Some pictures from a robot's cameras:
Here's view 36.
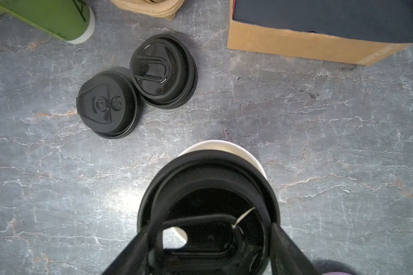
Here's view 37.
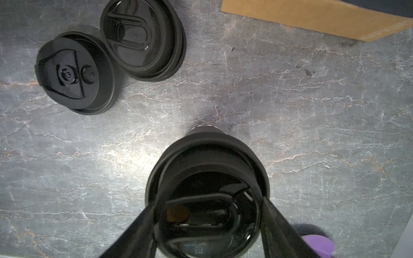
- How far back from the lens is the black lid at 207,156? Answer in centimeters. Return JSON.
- {"estimate_cm": 8.6}
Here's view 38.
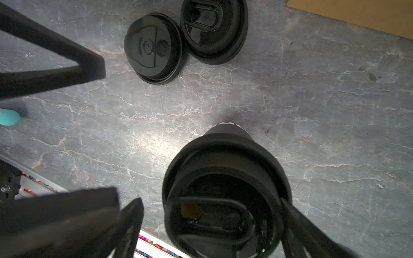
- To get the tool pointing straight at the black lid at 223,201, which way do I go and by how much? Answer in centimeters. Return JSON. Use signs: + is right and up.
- {"right_cm": 0.9, "up_cm": 1.2}
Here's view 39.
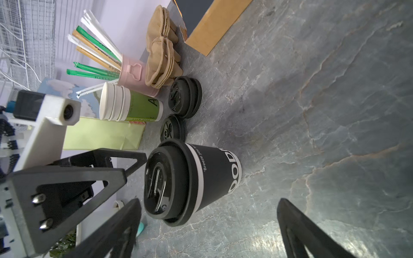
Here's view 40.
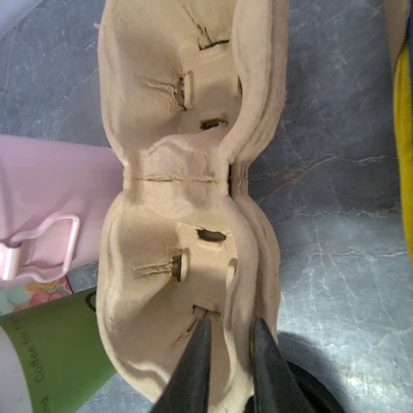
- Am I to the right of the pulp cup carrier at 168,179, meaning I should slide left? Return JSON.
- {"estimate": true}
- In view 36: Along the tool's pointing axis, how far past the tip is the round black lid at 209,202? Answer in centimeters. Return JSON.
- {"estimate_cm": 0.5}
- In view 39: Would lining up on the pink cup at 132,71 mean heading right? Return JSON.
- {"estimate": false}
